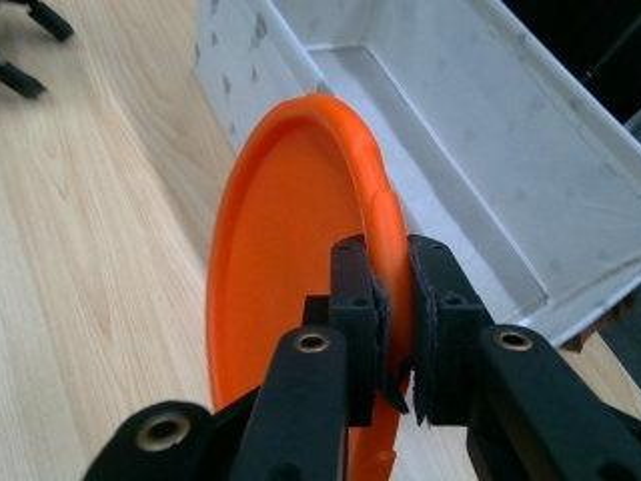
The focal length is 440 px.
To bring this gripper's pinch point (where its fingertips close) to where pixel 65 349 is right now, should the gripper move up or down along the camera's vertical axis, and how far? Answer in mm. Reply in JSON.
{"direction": "down", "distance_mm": 78}

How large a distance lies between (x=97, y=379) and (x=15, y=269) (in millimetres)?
119

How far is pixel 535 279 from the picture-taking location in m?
0.502

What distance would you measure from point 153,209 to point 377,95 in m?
0.336

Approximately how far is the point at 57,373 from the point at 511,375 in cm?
37.6

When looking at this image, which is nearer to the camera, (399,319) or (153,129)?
(399,319)

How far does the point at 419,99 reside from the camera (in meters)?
0.591

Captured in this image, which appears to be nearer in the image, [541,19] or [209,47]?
[209,47]

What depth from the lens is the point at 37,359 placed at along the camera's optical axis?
1.144ft

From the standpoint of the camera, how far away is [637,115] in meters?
1.492

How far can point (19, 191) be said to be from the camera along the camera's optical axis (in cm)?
41.3

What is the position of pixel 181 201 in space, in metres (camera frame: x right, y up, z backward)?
(-0.138, 0.039, -0.446)

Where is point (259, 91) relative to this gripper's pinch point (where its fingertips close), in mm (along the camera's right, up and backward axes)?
(-68, 135, -262)

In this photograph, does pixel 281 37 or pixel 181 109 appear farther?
pixel 181 109

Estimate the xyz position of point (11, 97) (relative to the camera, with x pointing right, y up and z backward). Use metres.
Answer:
(-0.312, 0.145, -0.461)

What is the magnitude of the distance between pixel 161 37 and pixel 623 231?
22.58 inches

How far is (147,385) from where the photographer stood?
35.6cm

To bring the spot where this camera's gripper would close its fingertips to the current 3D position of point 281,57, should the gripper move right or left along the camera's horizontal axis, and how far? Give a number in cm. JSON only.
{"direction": "left", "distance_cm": 4.6}

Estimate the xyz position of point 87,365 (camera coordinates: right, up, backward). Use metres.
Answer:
(-0.183, -0.099, -0.354)

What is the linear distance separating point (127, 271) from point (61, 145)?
6.14 inches

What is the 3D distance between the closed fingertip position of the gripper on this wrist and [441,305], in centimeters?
3.6

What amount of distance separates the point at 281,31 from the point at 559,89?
0.289 m

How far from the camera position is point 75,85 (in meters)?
0.489

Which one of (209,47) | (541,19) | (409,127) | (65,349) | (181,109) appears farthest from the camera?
(541,19)

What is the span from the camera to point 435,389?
0.258 ft

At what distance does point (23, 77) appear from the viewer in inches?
17.28

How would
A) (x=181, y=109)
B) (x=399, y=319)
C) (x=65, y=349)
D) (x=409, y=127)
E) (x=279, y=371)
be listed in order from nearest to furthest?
(x=279, y=371) → (x=399, y=319) → (x=65, y=349) → (x=181, y=109) → (x=409, y=127)
